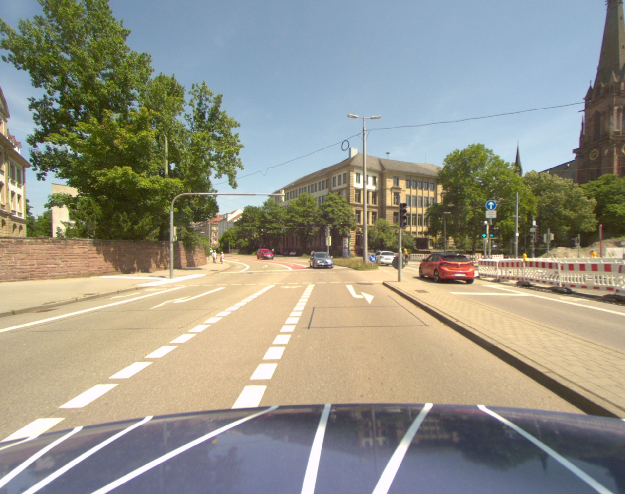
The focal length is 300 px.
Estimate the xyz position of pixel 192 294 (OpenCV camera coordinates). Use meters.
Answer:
(-4.90, 1.97, 12.62)

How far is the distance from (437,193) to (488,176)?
23298 millimetres

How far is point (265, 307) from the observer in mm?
8929

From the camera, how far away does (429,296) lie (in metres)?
9.23

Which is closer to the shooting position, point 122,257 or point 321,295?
point 321,295

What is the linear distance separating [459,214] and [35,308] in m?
55.7

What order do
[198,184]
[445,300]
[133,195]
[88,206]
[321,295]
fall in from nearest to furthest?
1. [445,300]
2. [321,295]
3. [88,206]
4. [133,195]
5. [198,184]

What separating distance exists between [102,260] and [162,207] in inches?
198

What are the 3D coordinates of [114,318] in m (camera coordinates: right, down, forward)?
(-5.31, 1.93, 8.34)

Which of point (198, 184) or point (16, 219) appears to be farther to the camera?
point (16, 219)

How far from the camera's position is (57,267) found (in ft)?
57.0

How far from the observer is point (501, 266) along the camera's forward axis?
1437cm

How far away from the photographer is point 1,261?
1546cm

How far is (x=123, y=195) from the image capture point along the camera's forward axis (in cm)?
2065

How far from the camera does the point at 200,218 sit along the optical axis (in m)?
42.0

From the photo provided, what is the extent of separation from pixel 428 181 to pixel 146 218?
6578 centimetres

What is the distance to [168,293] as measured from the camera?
1313 centimetres

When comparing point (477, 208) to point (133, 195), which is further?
point (477, 208)

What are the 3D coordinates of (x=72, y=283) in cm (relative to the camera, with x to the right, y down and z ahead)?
(-1238, 193, 1625)

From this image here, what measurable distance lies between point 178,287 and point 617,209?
270 ft

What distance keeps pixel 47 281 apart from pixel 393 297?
18392mm

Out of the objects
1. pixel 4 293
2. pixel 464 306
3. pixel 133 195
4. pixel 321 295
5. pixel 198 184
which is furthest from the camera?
pixel 198 184

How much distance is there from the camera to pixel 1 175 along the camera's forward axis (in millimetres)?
39687
